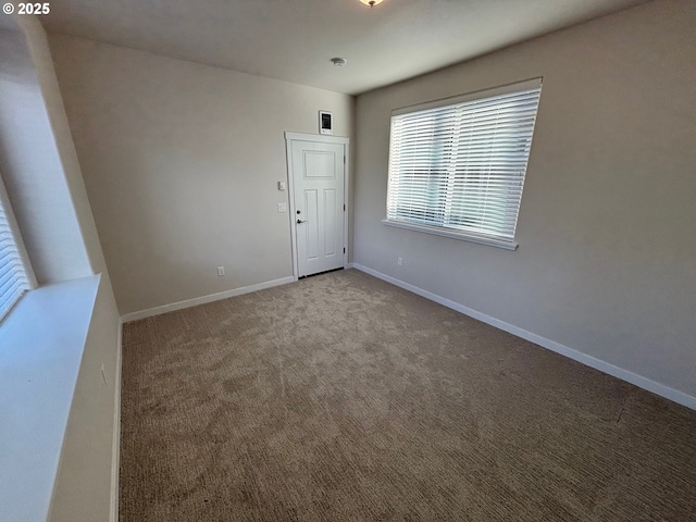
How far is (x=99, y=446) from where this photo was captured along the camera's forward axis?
1245 millimetres

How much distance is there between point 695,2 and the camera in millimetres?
1631

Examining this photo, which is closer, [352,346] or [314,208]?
[352,346]

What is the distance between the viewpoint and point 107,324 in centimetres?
209

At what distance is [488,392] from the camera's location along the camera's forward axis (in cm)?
204

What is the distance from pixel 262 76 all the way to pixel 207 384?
3204 millimetres

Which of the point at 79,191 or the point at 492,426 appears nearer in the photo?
the point at 492,426

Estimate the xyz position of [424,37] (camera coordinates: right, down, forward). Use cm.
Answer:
(61, -179, 224)

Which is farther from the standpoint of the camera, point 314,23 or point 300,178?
point 300,178

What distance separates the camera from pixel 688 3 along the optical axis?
1653mm

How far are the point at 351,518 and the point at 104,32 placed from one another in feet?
12.0

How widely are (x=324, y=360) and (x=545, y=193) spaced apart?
237 centimetres

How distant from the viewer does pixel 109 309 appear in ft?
7.66

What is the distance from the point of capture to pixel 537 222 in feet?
8.14

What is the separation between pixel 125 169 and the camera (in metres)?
2.65

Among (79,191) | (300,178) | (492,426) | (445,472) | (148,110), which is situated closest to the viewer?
(445,472)

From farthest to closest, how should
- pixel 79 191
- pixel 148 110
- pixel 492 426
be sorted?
pixel 148 110, pixel 79 191, pixel 492 426

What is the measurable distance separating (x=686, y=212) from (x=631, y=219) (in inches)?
10.0

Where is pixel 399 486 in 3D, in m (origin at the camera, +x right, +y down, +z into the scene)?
(0.26, 1.13, 1.41)

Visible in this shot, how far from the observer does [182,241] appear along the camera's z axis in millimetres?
3104

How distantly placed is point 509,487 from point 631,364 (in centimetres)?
158

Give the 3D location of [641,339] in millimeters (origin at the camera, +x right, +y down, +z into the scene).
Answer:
(2170, 584, 2072)

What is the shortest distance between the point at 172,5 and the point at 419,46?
185cm
